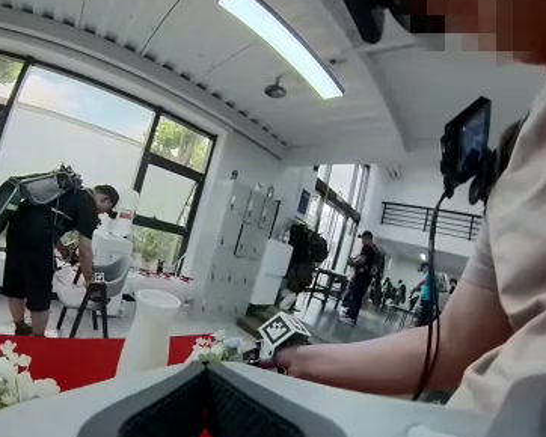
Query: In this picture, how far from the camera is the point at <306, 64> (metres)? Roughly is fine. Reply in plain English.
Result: The range from the camera to the point at <306, 64> is 1.63 metres.
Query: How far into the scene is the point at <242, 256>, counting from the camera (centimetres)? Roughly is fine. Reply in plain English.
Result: The point at <242, 256> has a depth from the camera of 303 centimetres.
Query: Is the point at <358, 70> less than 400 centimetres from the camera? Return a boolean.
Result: True
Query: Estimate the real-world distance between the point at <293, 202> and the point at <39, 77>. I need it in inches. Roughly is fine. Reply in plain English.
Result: The vector from the point at <293, 202> to the point at <39, 77> has a length of 165 inches.
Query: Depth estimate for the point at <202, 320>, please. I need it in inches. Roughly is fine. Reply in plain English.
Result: Seen from the camera, the point at <202, 320> lies at a depth of 104 inches.
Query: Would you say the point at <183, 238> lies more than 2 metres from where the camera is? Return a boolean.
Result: True
